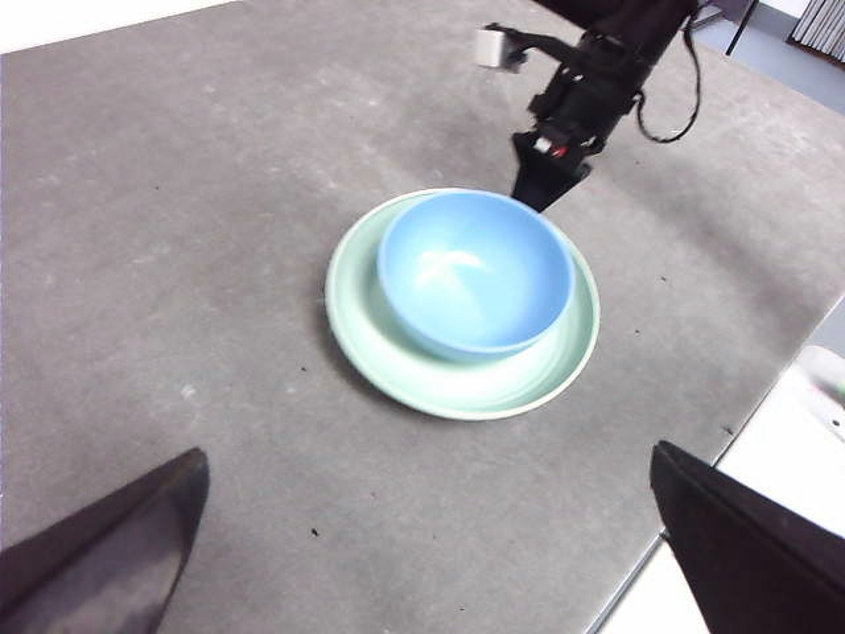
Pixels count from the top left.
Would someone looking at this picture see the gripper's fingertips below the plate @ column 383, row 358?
Yep.
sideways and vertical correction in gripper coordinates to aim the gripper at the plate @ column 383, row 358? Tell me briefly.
The gripper should go 4 centimetres left and 11 centimetres down.
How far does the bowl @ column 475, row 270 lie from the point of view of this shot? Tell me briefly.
Its depth is about 53 centimetres.
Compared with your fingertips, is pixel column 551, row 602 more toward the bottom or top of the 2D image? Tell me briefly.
Pixel column 551, row 602 is nearer the bottom of the 2D image than the fingertips.
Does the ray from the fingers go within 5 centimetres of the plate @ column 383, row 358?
nope
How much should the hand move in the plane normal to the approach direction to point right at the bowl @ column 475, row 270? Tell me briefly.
Shift 4 centimetres right and 7 centimetres down.
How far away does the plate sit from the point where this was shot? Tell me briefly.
About 44 centimetres.
